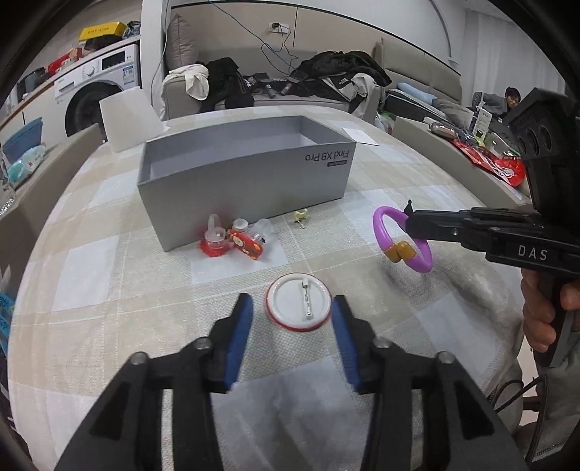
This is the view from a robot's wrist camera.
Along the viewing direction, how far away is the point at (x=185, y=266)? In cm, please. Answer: 15.3 cm
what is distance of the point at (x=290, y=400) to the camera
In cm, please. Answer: 9.8 cm
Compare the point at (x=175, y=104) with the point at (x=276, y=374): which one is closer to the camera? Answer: the point at (x=276, y=374)
